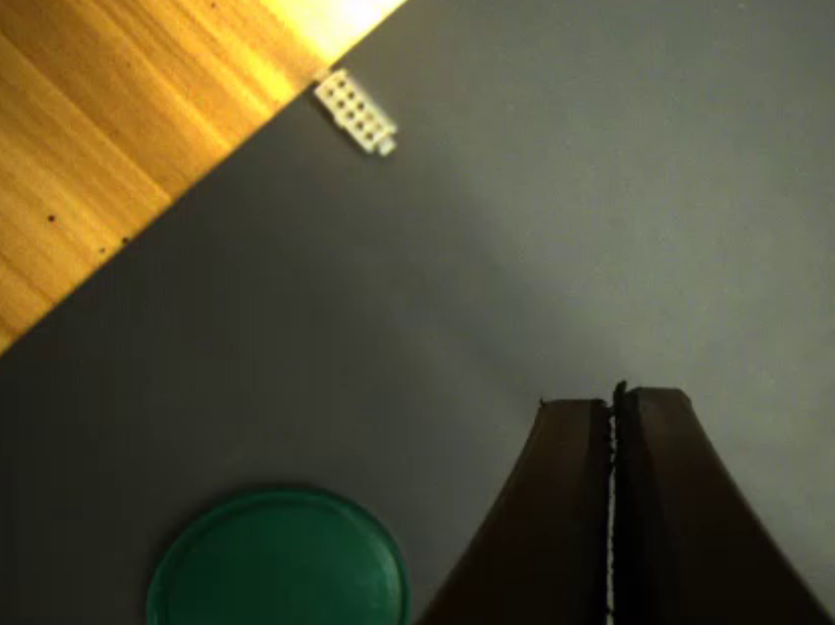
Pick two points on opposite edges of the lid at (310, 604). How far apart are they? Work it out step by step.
Actual size ~ 7.7 cm
Opposite edges: (146, 604), (408, 604)
Size in pixels = 408 - 146 = 262 px
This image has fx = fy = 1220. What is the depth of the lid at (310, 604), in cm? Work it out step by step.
Distance from the camera = focal length * actual size / size in pixels = 1220 * 7.7 / 262 = 35.9 cm
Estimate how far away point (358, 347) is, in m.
0.380
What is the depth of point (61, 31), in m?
0.340
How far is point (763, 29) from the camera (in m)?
0.385
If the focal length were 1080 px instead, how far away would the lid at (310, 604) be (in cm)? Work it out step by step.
Distance from the camera = focal length * actual size / size in pixels = 1080 * 7.7 / 262 = 31.7 cm
